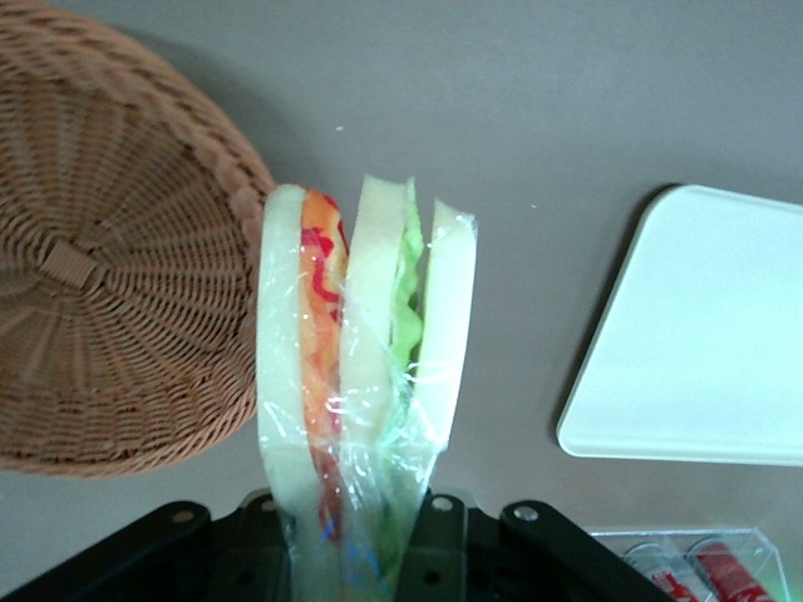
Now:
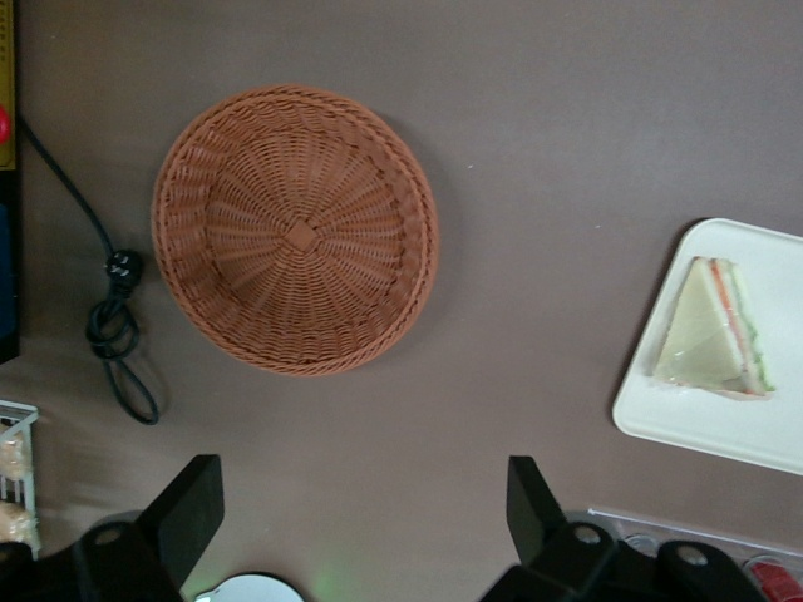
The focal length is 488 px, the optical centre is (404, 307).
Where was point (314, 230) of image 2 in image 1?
[89, 254]
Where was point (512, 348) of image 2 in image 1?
hidden
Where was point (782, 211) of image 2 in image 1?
[763, 167]
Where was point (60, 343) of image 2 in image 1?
out of view
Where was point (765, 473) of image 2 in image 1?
[718, 463]
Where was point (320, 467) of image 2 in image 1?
hidden
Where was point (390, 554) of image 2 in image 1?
out of view
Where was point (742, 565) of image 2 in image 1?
[690, 556]
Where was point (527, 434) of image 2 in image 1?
[455, 471]
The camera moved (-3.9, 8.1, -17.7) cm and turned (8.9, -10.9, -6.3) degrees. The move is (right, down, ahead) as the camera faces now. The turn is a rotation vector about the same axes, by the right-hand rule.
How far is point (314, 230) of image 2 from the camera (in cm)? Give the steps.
Match in image 1: (89, 254)
Lens distortion: small
Without the rotation = (89, 254) rotated by (-8.9, 10.9, 6.3) degrees = (212, 305)
Parallax in x = 212 - 314 = -102 px
Pixels from centre = 212 - 404 = -192 px
Depth = (focal length * move right - pixels from centre * move ahead) / parallax = (488 * (-3.9) - (-192) * (-17.7)) / (-102) = (-1903.2 - 3398.4) / (-102) = -5301.6 / (-102) = 52.0 cm
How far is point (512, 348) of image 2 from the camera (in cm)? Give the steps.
Match in image 1: hidden, so can't triangulate
Depth ~ 56.7 cm
